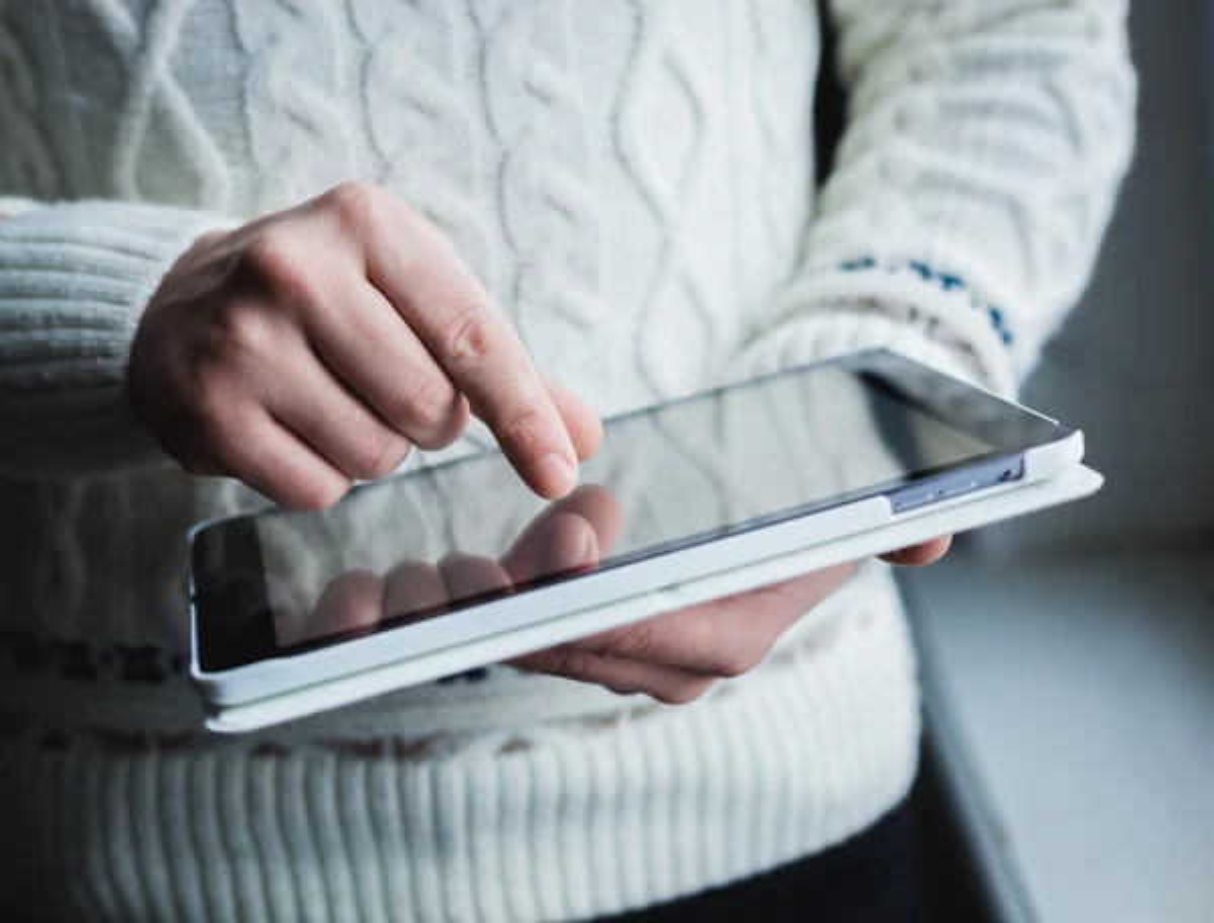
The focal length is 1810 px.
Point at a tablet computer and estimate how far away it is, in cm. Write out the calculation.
Location: (612, 529)
Opposite edges: (199, 634), (1073, 432)
Size in pixels = √((1073 − 199)² + (634 − 432)²) = 897 px
Real size ≈ 24.2 cm
Distance from the camera = focal length × real size ÷ size in pixels = 1810 × 24.2 ÷ 897 = 48.8 cm
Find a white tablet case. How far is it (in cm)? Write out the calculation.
Location: (668, 600)
Opposite edges: (213, 727), (1099, 478)
Size in pixels = √((1099 − 213)² + (727 − 478)²) = 920 px
Real size ≈ 23.3 cm
Distance from the camera = focal length × real size ÷ size in pixels = 1810 × 23.3 ÷ 920 = 45.8 cm
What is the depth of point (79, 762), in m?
0.60
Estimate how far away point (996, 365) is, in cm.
60.1
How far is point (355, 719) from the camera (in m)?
0.60
